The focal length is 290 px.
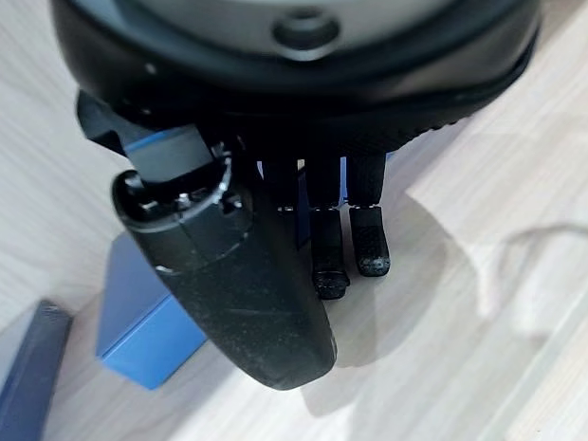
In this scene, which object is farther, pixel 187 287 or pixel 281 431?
pixel 281 431

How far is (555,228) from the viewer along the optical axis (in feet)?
0.40

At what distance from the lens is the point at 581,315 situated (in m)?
0.10

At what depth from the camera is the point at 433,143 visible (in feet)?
0.70

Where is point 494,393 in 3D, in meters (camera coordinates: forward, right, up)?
(0.096, 0.068, -0.058)

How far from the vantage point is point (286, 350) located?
0.08 metres

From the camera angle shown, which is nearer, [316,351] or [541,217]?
[316,351]

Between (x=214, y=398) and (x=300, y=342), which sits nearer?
(x=300, y=342)

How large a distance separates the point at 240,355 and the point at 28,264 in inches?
12.40

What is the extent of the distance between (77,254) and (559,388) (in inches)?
14.58

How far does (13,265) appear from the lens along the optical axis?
0.27 metres

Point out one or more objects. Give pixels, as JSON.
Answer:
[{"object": "blue folder", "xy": [145, 322]}]

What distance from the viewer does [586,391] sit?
8.5cm

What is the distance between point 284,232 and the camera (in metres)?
0.07

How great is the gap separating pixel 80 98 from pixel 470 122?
23.0 cm

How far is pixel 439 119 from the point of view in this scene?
61 millimetres

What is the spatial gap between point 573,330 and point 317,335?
89mm

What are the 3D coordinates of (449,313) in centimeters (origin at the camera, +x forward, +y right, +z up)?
(12.1, 6.5, -3.9)
